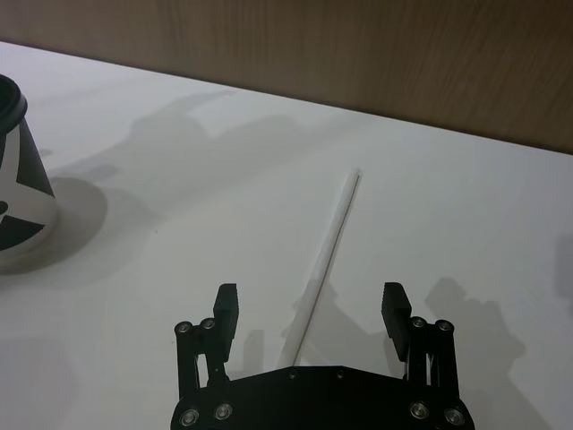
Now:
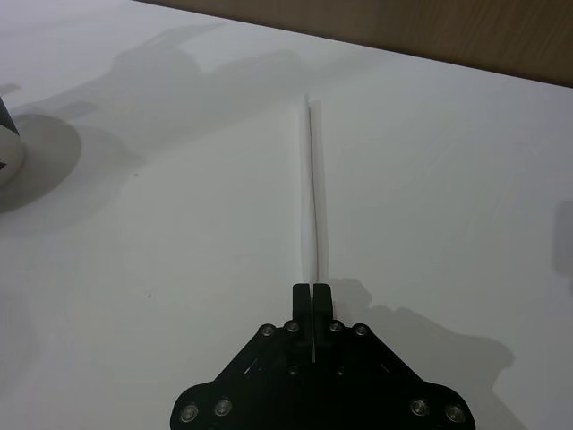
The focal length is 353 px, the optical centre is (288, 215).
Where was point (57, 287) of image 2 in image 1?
[91, 335]
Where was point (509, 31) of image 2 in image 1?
[478, 100]
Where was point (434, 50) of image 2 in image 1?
[415, 114]
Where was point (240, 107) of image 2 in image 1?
[246, 169]
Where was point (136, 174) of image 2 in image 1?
[157, 231]
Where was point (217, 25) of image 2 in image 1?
[223, 93]
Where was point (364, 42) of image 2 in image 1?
[354, 107]
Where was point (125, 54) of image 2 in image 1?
[143, 121]
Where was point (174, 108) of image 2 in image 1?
[188, 170]
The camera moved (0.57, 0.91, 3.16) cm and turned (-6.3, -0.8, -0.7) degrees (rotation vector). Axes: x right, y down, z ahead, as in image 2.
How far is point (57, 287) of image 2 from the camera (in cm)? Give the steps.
Match in image 1: (91, 335)
Lens distortion: small
Corrected for the turn = (91, 335) rotated by (6.3, 0.8, 0.7) degrees = (102, 290)
Parallax in x = 102 - 57 = 45 px
Pixels from centre = 102 - 288 = -186 px
Depth = (focal length × move right - pixels from centre × move ahead) / parallax = (353 × 0.57 - (-186) × 3.16) / 45 = (201.21 - (-587.76)) / 45 = 788.97 / 45 = 17.5 cm
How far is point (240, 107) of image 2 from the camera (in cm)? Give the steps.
Match in image 1: (246, 169)
Lens distortion: small
Corrected for the turn = (246, 169) rotated by (6.3, 0.8, 0.7) degrees = (251, 128)
Parallax in y = 128 - 107 = 21 px
Pixels from centre = 128 - 215 = -87 px
Depth = (focal length × move down - pixels from centre × move ahead) / parallax = (353 × 0.91 - (-87) × 3.16) / 21 = (321.23 - (-274.92)) / 21 = 596.15 / 21 = 28.4 cm
